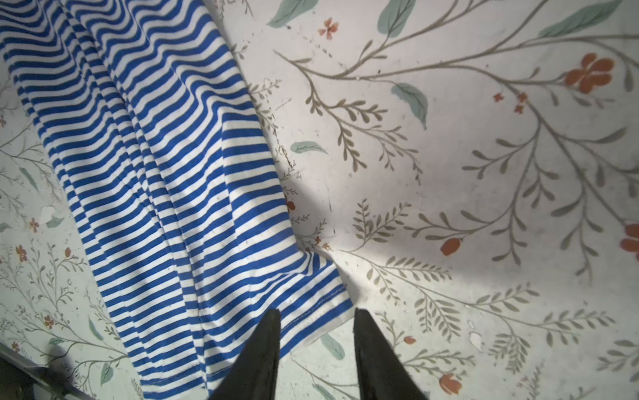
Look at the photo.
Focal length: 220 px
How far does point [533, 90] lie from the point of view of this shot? Measured from the camera, point [533, 90] is 10.7 centimetres away.
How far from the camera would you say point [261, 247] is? From the look of it, point [261, 247] is 13.5 centimetres from the camera.
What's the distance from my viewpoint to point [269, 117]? The depth of point [269, 117] is 14.7 centimetres.
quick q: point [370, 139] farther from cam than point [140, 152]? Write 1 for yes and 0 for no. 0
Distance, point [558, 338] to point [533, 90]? A straight line from point [558, 338] to point [533, 90] would be 11.9 centimetres long.
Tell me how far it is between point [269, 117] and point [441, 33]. Measured in 3D, the distance from point [269, 117] to point [441, 33] is 10.5 centimetres.
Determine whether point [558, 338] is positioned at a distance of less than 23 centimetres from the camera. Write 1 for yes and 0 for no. 1
